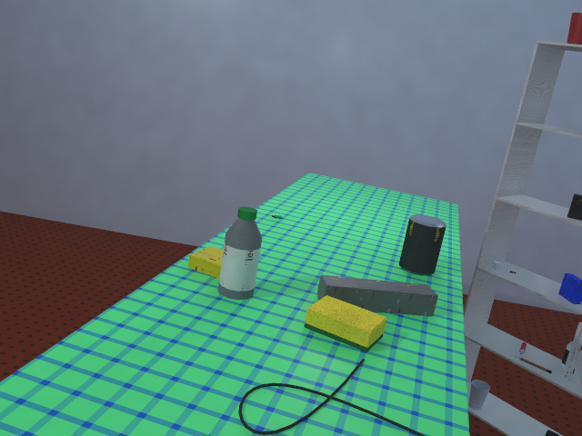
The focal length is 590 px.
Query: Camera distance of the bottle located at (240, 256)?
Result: approx. 91.7 cm
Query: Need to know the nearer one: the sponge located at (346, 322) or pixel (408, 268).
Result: the sponge located at (346, 322)
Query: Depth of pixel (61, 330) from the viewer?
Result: approx. 236.0 cm
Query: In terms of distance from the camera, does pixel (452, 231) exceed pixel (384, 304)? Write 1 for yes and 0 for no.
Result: 1
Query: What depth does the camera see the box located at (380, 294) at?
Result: approx. 97.4 cm
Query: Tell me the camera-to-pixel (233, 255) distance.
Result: approx. 91.9 cm
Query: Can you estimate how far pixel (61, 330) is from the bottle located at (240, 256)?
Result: approx. 172.4 cm
